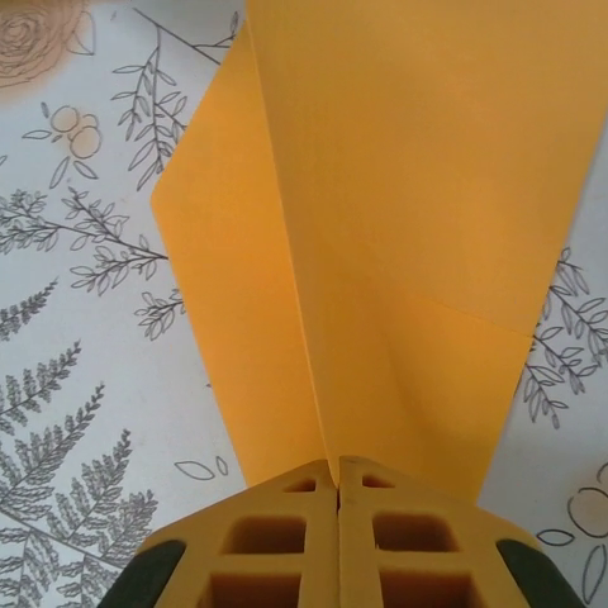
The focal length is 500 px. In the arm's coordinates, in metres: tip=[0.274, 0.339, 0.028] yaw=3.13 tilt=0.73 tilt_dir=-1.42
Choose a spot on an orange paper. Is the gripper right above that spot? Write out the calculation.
Orange paper: at (366, 195)
Going straight down, the gripper lands at: (346, 479)
Offset right in the image ≈ 0.005 m
Offset up in the image ≈ 0.064 m
Image right, in the arm's axes = (cos(yaw), sin(yaw)) = (cos(3.13), sin(3.13)) = (-1.000, 0.012)
Image up, in the arm's axes = (-sin(yaw), cos(yaw)) = (-0.012, -1.000)
Move = offset right * image right + offset up * image up = 0.005 * (-1.000, 0.012) + 0.064 * (-0.012, -1.000) = (-0.006, -0.064) m
Target = tip + move = (0.274, 0.339) + (-0.006, -0.064) = (0.268, 0.275) m
Distance to move = sqrt((-0.006)^2 + (-0.064)^2) = 0.064 m
Lined up (within 0.02 m)? 0.064 >= 0.02, so no
